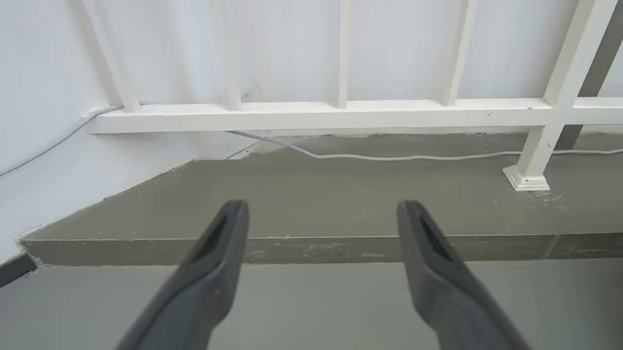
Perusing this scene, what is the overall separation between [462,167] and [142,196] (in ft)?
2.320

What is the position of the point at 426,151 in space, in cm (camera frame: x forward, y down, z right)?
(89.7, -5.6, 27.3)

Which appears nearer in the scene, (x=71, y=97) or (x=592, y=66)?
(x=71, y=97)

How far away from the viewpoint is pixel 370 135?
966 mm

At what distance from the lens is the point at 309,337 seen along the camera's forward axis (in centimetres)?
60.8

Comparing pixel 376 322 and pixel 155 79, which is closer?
pixel 376 322

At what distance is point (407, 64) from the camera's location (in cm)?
89.5

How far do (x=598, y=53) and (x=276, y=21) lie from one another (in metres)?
0.706

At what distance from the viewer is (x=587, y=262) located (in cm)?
71.3

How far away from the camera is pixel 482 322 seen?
0.069 metres

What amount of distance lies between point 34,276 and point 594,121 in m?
1.122

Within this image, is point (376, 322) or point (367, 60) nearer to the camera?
point (376, 322)

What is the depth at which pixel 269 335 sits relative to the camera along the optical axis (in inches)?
24.15

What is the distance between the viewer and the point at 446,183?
803 mm

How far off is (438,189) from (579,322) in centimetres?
33.7

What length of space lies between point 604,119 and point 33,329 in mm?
1102

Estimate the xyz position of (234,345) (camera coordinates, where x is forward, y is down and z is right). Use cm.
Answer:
(60.0, 28.1, -12.8)

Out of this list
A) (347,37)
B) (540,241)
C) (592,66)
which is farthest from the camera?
(592,66)

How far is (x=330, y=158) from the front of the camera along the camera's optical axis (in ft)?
2.898

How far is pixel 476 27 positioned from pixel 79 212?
93.6 cm

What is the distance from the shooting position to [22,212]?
66.9 cm

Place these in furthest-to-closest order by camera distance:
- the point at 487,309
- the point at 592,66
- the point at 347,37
1. the point at 592,66
2. the point at 347,37
3. the point at 487,309

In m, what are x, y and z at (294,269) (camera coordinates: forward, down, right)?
(0.718, 0.184, -0.035)
